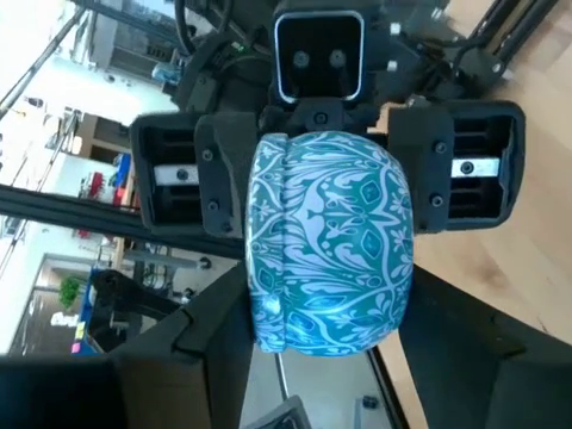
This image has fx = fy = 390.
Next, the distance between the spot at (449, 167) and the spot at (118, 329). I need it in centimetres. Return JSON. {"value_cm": 72.7}
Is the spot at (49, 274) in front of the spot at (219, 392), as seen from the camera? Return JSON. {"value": false}
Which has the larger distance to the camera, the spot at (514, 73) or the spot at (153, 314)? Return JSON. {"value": "spot at (153, 314)"}
